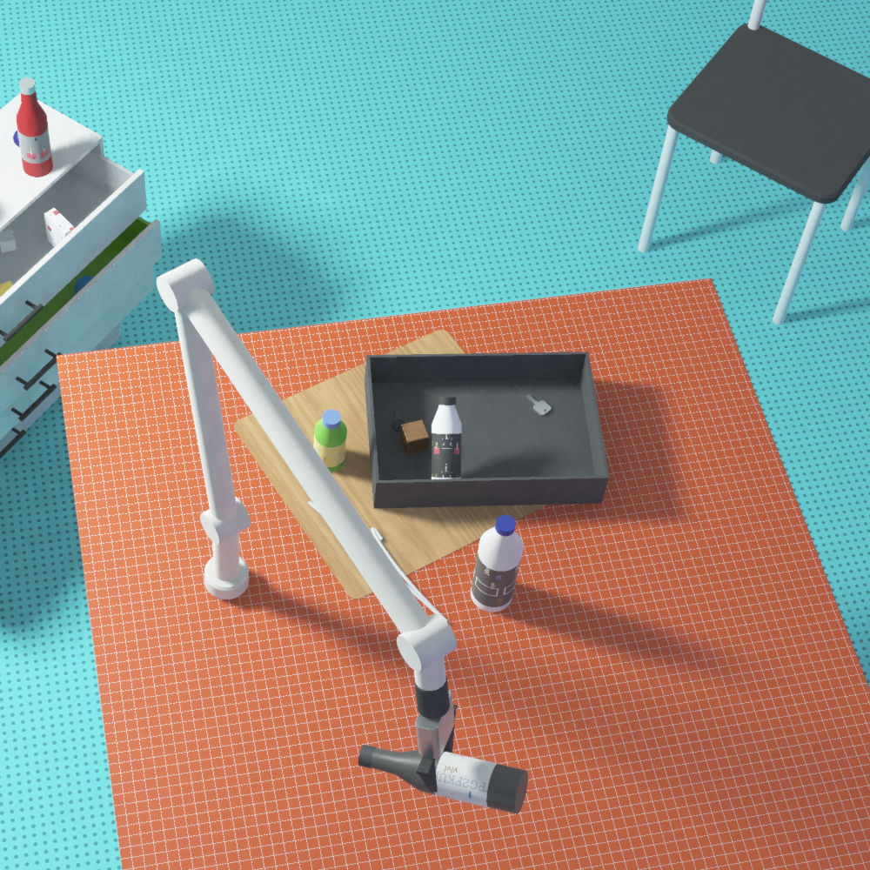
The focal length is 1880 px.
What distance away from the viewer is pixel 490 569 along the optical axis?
113.86 inches

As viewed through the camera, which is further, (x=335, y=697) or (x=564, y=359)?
(x=564, y=359)

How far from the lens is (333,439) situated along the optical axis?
3049mm

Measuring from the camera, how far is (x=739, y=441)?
10.580ft

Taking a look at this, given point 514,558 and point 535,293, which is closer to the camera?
point 514,558

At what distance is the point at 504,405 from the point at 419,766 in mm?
891

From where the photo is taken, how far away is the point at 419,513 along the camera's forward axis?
308.6 cm

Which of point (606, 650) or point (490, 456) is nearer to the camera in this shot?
point (606, 650)

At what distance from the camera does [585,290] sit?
180.72 inches

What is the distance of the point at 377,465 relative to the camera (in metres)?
3.04

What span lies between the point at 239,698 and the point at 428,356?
68.2cm

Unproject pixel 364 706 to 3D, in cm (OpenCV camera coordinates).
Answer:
(-10.7, 41.5, 287.5)

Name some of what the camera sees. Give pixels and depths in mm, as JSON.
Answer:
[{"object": "bottle", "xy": [331, 439], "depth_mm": 3049}]

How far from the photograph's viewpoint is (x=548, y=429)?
3202 mm

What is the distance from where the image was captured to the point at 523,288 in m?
4.58

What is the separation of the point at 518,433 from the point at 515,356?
0.13 meters

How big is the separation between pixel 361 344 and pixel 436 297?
4.180ft

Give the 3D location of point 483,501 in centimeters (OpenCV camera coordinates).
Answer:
(7.9, 10.9, 309.3)
